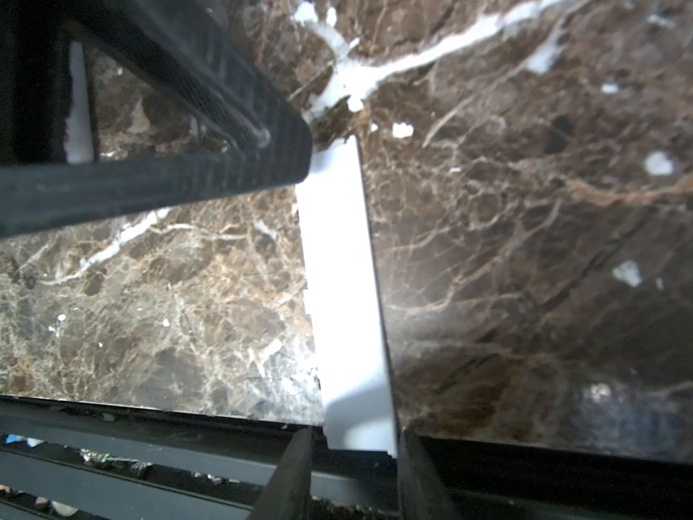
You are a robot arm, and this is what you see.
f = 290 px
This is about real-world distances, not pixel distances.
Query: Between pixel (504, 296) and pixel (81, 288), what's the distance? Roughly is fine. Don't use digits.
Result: twenty centimetres
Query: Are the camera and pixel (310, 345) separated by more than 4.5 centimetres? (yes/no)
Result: yes
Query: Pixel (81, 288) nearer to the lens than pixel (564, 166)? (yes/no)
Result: no
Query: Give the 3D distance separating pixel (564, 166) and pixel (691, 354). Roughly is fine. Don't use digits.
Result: five centimetres
